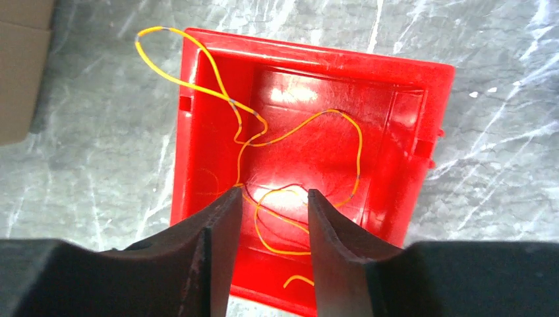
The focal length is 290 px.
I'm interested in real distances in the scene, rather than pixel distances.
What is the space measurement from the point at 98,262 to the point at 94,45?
0.829 ft

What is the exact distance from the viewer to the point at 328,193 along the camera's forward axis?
21.4 cm

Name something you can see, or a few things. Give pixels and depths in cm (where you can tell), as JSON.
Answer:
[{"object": "separate yellow cable", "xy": [296, 129]}, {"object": "red bin", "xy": [317, 59], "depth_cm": 12.2}]

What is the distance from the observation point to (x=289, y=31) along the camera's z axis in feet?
0.646

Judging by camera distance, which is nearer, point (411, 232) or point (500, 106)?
point (500, 106)

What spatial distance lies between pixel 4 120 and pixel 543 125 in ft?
1.271

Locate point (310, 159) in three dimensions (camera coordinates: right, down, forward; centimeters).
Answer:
(1.9, 0.2, 21.1)

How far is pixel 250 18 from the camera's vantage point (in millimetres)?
200

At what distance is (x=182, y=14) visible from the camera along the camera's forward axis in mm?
210

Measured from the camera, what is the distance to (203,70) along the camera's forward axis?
0.455 feet

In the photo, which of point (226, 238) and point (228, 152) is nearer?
point (226, 238)

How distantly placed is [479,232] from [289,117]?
0.514 feet

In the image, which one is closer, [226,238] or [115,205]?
[226,238]

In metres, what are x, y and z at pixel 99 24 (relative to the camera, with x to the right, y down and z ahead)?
(-0.147, -0.105, 0.225)

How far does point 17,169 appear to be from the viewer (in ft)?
0.905

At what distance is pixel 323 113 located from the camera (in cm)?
20.2

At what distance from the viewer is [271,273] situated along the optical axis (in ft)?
0.712

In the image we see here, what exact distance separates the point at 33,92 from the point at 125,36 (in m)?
0.093
